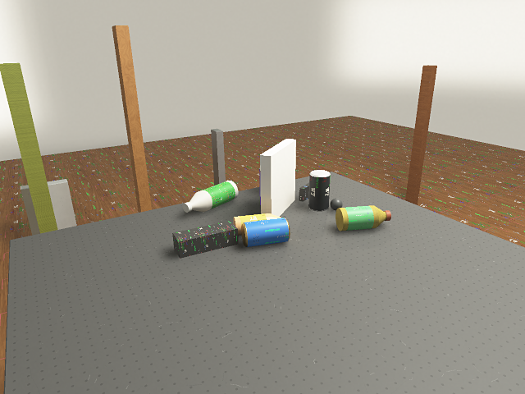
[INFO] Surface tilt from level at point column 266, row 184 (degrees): 90
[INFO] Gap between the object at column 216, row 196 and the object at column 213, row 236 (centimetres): 16.7
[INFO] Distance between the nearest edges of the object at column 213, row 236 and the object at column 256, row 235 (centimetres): 1.2
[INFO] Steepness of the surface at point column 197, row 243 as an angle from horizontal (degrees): 90
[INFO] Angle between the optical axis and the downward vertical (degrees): 69
